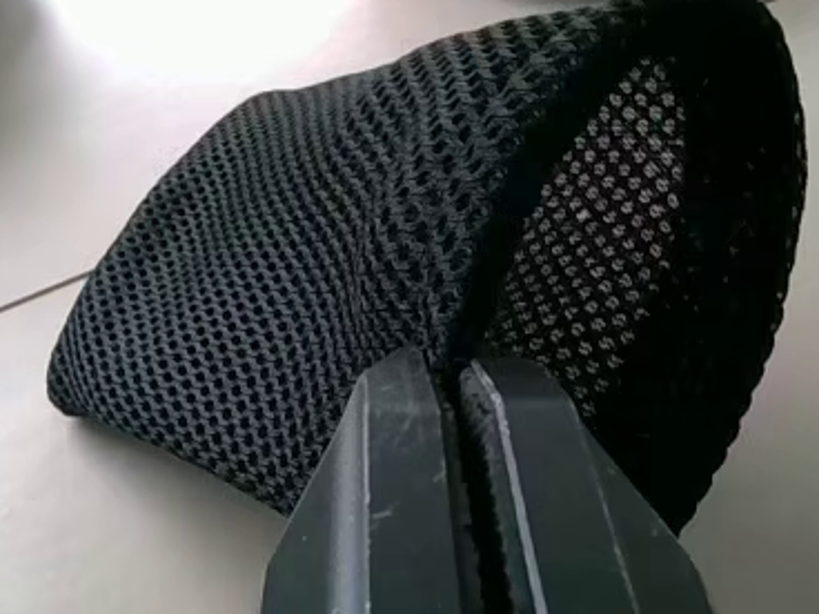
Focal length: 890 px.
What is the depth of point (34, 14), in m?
0.338
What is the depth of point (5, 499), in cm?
18.8
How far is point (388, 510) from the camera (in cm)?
6.5
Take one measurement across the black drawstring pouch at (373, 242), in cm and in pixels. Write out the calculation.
Actual span ≈ 12.6 cm
Edges: (123, 231), (792, 262)
Apparent span = √((792 − 123)² + (262 − 231)²) = 670 px
